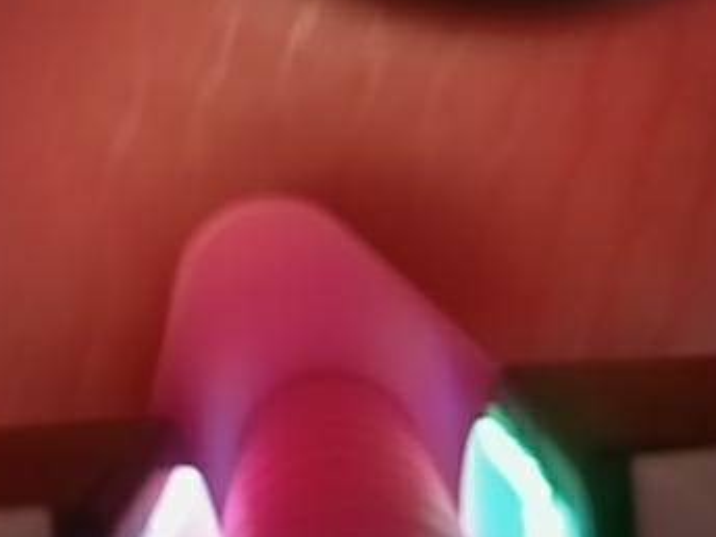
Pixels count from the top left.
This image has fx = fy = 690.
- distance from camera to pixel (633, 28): 0.078 m
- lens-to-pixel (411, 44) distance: 0.077 m
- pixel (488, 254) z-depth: 0.082 m
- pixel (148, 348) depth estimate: 0.081 m
